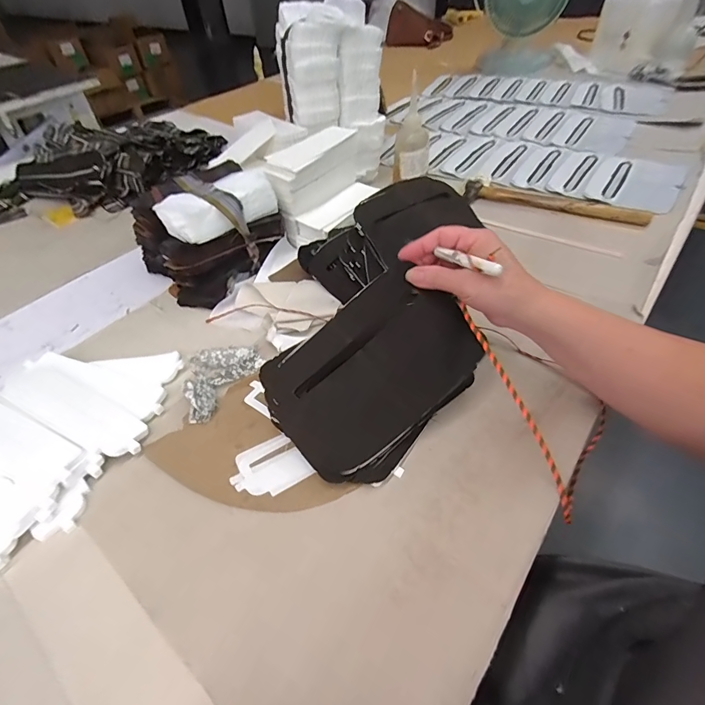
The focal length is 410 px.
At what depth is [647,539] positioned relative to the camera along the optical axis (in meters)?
1.144

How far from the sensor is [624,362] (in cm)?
33.8

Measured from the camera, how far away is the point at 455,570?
12.04 inches

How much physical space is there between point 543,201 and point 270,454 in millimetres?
587

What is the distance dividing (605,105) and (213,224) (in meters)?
1.037

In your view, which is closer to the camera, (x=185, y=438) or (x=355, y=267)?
(x=185, y=438)

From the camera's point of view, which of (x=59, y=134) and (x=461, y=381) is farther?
(x=59, y=134)

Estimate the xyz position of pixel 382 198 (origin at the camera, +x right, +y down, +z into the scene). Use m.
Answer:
(0.040, -0.200, 0.530)

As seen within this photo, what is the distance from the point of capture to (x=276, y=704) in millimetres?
264

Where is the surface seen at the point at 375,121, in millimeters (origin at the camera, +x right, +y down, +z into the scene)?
(40, -405, 714)

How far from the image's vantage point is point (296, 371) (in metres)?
0.405

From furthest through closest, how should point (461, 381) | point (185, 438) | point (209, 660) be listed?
point (185, 438) > point (461, 381) > point (209, 660)

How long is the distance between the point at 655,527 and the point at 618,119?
1064 millimetres

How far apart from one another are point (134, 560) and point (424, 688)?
24.0cm

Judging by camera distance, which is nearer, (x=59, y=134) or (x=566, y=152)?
(x=566, y=152)

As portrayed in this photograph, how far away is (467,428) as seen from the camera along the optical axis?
0.391 meters

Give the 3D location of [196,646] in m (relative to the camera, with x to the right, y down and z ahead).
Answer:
(-0.111, 0.209, 0.289)

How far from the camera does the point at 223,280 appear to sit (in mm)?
572

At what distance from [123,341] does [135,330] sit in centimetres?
2.2

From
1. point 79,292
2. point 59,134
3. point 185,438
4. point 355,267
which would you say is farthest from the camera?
point 59,134

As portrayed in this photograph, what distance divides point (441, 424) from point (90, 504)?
13.20 inches

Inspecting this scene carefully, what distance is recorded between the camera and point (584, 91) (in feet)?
3.425

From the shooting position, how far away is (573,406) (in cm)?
39.5
